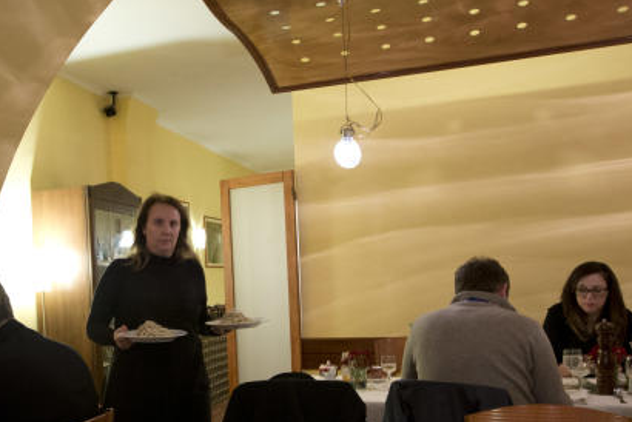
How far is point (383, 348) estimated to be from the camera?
5161 millimetres

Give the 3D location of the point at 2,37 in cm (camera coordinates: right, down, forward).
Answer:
(-142, -79, 311)

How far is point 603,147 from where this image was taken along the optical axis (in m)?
5.73

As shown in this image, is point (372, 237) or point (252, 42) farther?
point (372, 237)

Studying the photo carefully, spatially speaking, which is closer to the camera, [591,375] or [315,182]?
[591,375]

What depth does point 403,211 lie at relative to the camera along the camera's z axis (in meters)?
5.96

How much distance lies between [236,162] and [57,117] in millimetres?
5495

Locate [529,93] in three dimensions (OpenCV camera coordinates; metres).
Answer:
(1.53, -0.85, 5.87)

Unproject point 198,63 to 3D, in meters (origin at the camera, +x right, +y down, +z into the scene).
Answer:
(-1.09, -1.31, 6.48)

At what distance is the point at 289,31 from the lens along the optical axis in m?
4.67

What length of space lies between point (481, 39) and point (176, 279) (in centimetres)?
294

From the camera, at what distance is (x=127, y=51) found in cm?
594

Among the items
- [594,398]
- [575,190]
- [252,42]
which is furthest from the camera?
[575,190]

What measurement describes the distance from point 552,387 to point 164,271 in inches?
65.0

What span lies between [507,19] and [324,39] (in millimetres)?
1108

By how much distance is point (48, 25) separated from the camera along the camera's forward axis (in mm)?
3304

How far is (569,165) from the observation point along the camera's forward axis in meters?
5.76

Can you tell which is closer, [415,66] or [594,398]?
[594,398]

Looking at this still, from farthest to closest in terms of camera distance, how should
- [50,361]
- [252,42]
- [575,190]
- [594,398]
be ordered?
[575,190]
[252,42]
[594,398]
[50,361]

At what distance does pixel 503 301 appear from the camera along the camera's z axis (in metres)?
2.95

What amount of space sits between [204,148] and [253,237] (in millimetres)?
3849

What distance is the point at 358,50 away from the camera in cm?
512

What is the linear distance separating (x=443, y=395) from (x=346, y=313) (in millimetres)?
3409
